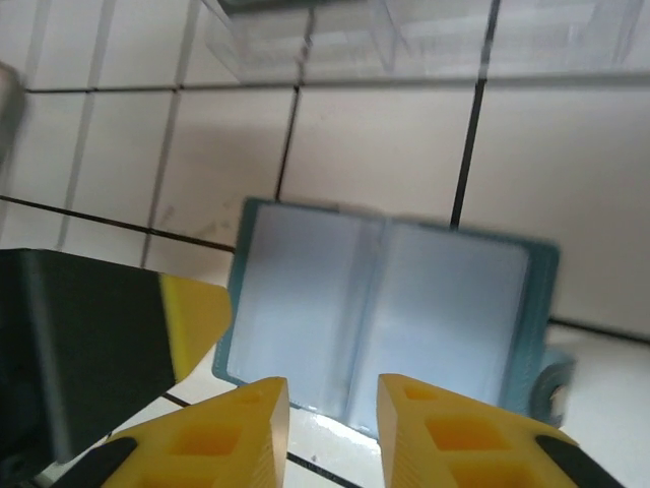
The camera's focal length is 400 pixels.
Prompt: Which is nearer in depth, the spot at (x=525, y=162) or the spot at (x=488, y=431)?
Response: spot at (x=488, y=431)

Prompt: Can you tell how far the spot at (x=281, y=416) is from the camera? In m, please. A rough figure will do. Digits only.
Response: 0.08

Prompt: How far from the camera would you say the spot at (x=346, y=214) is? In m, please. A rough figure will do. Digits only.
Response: 0.20

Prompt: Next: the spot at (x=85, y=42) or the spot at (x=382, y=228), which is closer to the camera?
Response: spot at (x=382, y=228)

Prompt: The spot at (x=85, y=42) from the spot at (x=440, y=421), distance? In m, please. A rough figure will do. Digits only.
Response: 0.40

